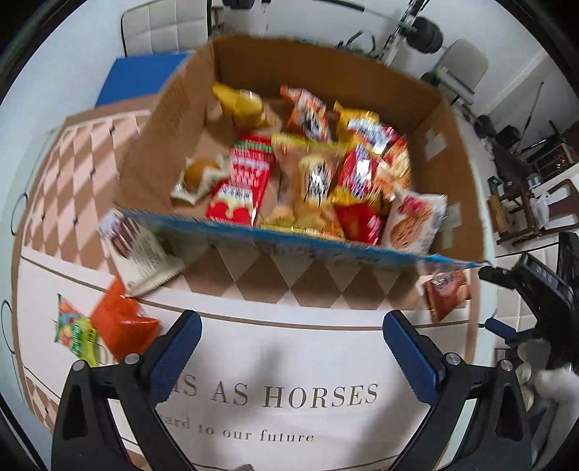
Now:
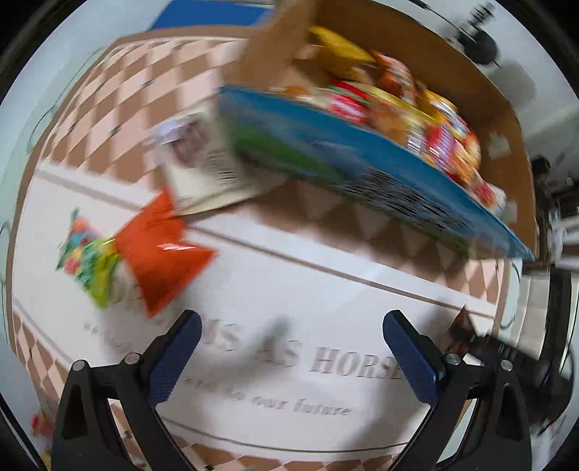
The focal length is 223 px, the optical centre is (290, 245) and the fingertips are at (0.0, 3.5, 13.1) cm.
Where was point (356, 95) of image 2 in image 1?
[262, 146]
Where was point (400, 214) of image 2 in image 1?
[318, 257]
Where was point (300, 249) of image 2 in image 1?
[229, 309]
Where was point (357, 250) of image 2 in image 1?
[283, 299]
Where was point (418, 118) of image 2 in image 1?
[326, 153]
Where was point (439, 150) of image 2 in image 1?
[353, 181]
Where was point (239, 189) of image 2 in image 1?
[166, 268]
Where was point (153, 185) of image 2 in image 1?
[109, 271]
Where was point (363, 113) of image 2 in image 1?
[270, 164]
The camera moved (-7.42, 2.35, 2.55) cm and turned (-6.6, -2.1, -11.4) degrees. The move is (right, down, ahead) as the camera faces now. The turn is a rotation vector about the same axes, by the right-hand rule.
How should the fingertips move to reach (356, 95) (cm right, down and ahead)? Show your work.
Match in image 1: (262, 146)
Lens distortion: too large to triangulate
Estimated depth ≈ 21.8 cm
Right of the camera ≈ 8.0 cm
Down from the camera ≈ -18.2 cm
Offset = (right, down, depth) − fingertips = (8.0, -18.2, 21.8) − (0.0, 3.5, 13.1) = (8.0, -21.7, 8.7) cm
Between the fingers? no
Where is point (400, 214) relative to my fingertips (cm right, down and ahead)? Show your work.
Match in image 1: (318, 257)
Lens distortion: too large to triangulate
Estimated depth ≈ 20.7 cm
Right of the camera ≈ 11.2 cm
Down from the camera ≈ -3.2 cm
Offset = (right, down, depth) − fingertips = (11.2, -3.2, 20.7) − (0.0, 3.5, 13.1) = (11.2, -6.7, 7.6) cm
Between the fingers? no
